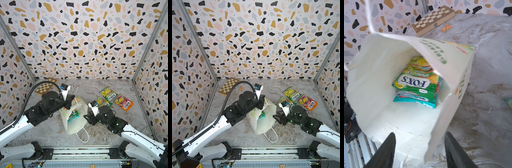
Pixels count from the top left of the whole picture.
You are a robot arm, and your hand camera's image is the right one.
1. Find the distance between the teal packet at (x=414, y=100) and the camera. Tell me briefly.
I'd say 206 millimetres.
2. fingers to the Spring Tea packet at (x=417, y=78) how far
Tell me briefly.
138 millimetres from the fingertips.
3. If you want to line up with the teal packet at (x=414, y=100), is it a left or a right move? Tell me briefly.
I'm going with left.
